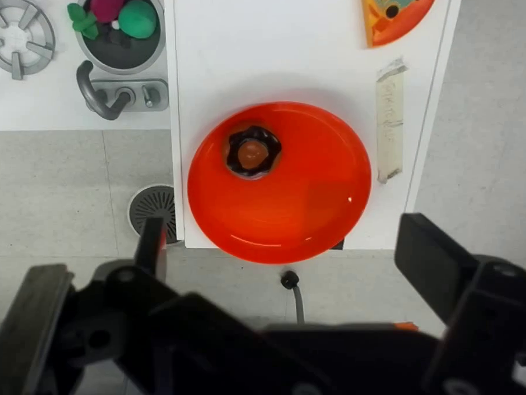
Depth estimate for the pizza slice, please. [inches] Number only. 14.3
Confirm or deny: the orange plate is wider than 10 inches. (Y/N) N
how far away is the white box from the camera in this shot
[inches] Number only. 15.6
